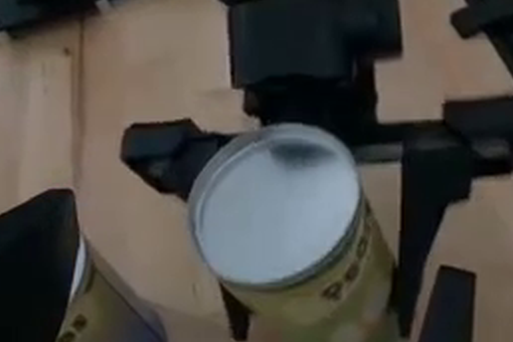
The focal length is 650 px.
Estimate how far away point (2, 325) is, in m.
0.078
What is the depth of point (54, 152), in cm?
52.2
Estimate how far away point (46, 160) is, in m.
0.518
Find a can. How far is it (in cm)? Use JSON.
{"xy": [287, 237], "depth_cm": 23.4}
